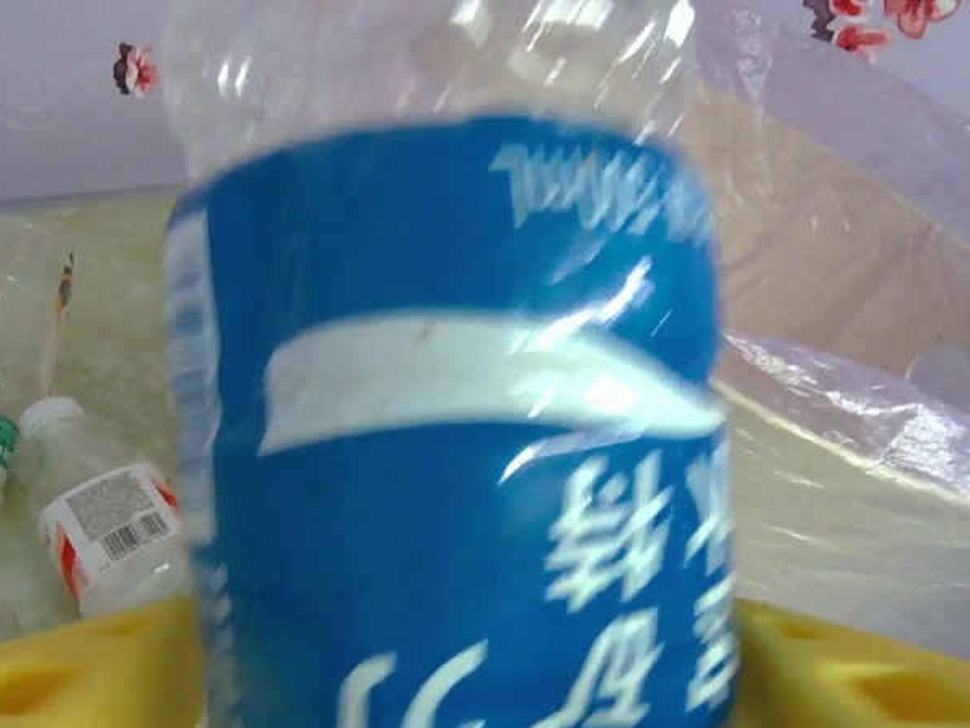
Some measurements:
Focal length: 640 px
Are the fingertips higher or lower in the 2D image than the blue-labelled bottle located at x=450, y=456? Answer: Lower.
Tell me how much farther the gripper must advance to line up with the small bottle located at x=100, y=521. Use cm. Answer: Roughly 16.3 cm.
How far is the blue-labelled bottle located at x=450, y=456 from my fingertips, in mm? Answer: Roughly 43 mm.
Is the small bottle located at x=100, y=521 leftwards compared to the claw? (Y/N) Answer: Y.
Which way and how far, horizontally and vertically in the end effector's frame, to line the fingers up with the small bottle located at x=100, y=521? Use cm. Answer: 17.2 cm to the left, then 13.1 cm down.
